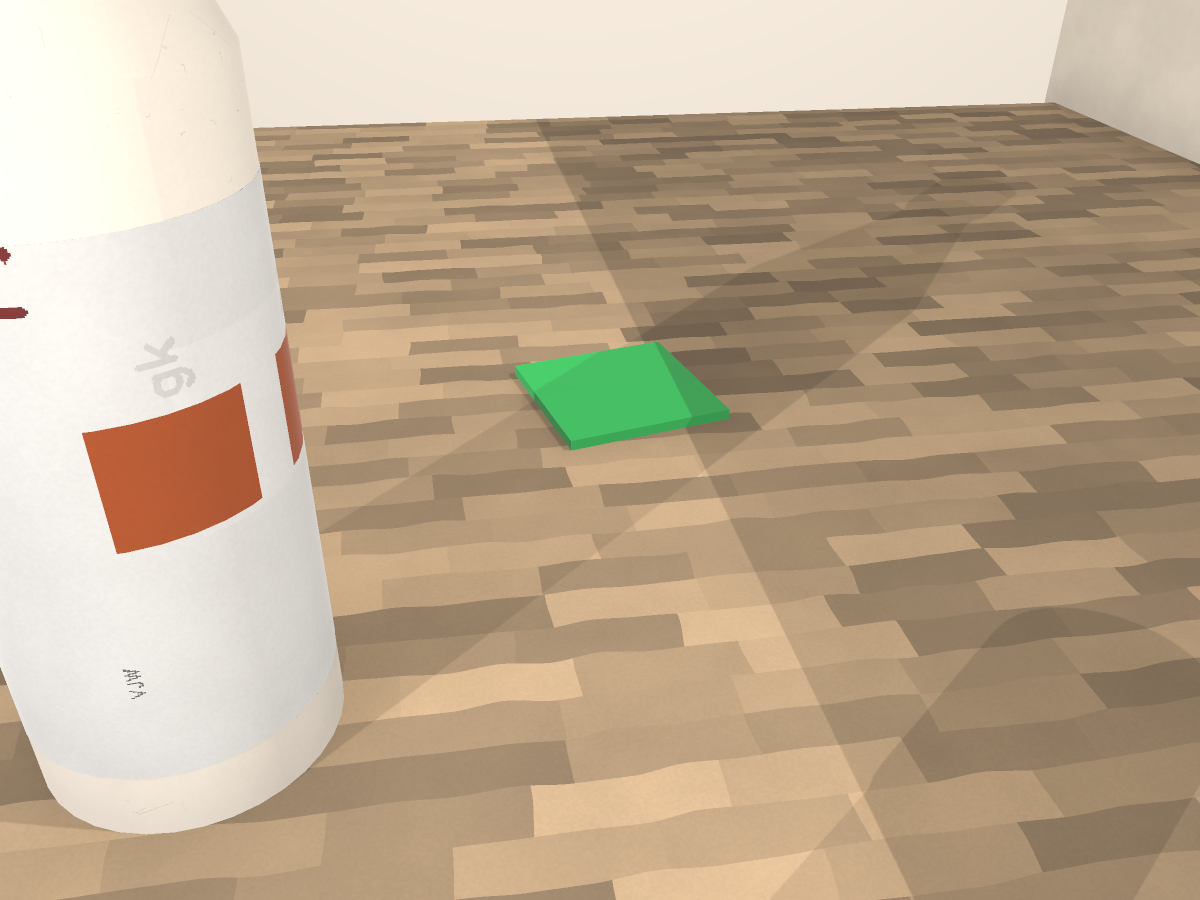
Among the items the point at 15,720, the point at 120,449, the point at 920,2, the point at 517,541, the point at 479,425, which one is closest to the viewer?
the point at 120,449

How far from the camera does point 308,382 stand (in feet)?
1.154

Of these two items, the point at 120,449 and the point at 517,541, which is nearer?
the point at 120,449

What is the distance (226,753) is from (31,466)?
0.068 metres

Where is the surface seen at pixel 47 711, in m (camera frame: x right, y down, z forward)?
(-0.097, 0.046, 0.181)

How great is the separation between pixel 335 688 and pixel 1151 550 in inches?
8.33

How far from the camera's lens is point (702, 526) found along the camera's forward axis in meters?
0.282

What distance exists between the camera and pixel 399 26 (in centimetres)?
218.8

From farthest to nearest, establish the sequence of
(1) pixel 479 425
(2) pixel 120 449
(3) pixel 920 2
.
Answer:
(3) pixel 920 2, (1) pixel 479 425, (2) pixel 120 449

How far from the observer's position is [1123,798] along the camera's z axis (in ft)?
0.670

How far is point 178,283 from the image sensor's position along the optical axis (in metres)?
0.149

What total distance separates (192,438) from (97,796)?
0.257 feet

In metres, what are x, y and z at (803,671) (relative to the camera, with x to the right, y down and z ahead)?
(0.046, 0.050, 0.234)

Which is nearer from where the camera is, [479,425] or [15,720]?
[15,720]

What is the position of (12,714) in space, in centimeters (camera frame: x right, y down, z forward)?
(-12.5, 5.6, 22.0)

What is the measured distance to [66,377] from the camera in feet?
0.479

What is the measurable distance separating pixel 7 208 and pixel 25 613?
0.070m

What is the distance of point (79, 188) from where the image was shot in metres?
0.135

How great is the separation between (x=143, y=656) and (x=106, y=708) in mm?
14

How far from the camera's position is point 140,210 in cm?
14.1

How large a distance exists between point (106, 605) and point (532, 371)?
0.661 feet

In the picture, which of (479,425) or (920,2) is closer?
(479,425)

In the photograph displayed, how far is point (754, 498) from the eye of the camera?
11.57 inches
